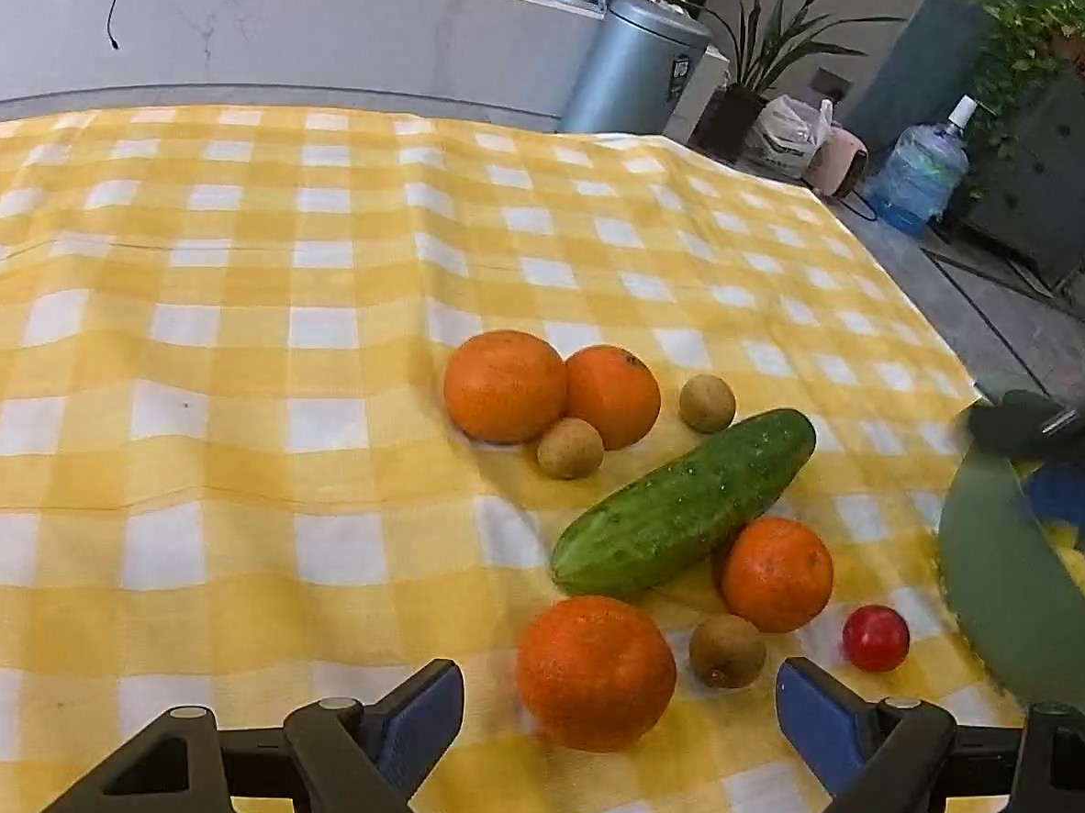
Input: Can I get the width of the cucumber at (x=664, y=522) in cm?
Output: I'd estimate 3.4 centimeters.
Input: Judging from the image, how far is the green bowl at (x=1016, y=601) from the yellow checked cloth at (x=174, y=464) in cm?
Output: Roughly 32.9 centimeters.
